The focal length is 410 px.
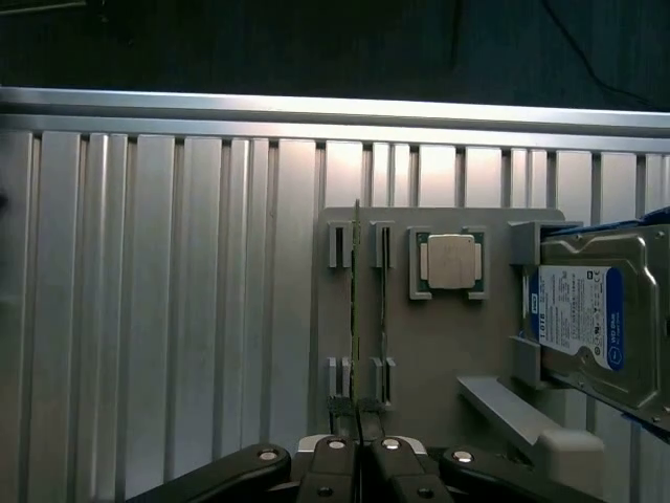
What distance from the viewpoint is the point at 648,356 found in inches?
8.16

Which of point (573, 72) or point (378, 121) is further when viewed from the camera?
point (573, 72)

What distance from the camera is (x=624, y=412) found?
22.6cm

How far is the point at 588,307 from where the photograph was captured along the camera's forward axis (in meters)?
0.252

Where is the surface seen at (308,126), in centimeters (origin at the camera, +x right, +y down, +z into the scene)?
(-2.2, -11.0, 34.9)

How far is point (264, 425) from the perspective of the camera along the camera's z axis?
1.120 ft

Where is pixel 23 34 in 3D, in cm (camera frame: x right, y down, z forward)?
(-89.0, -63.6, 117.0)

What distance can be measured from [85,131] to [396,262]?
0.928ft

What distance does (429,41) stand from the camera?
122.1 cm

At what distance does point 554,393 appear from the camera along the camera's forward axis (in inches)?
13.50

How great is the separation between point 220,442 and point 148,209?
0.204 meters

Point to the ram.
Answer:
(357, 304)

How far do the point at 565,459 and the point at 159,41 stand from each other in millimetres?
1370

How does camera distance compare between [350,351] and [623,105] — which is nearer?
[350,351]

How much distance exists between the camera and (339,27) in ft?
3.976

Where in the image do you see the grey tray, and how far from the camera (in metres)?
[440, 347], 0.340 metres

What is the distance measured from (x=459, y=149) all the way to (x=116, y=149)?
0.955 feet

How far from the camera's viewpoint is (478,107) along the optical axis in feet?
1.161

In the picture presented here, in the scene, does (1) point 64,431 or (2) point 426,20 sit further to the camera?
(2) point 426,20
